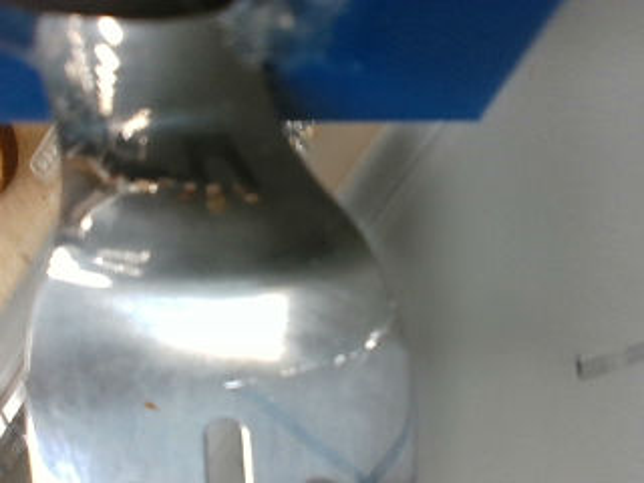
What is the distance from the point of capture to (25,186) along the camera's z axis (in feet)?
1.138

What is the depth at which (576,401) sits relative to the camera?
0.146 m

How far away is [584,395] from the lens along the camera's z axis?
14.5cm
